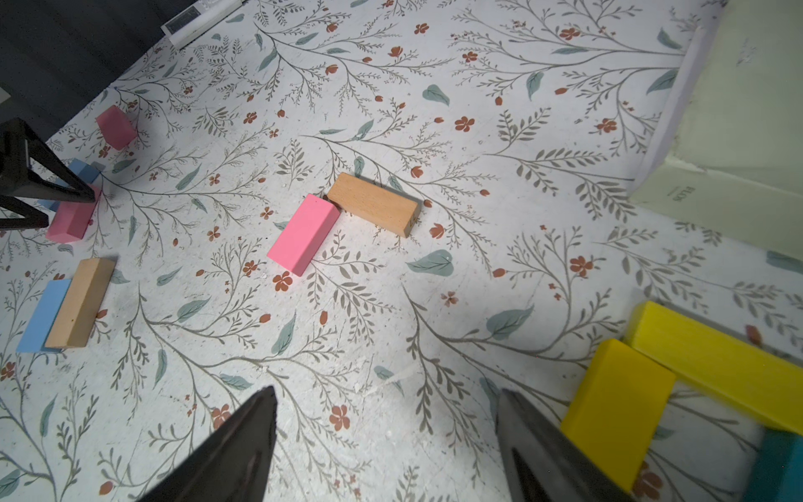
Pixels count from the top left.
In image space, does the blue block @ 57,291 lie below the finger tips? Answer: no
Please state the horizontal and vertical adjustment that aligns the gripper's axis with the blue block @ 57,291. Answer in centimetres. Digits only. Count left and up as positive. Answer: 30.8, -6.2
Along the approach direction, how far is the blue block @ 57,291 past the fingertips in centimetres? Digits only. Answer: 14.9
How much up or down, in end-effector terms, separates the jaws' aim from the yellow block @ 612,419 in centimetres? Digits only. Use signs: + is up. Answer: -4.7
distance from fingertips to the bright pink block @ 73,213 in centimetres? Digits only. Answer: 40.0
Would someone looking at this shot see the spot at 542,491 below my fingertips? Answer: yes
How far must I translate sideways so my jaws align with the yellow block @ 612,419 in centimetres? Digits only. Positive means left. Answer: -11.1
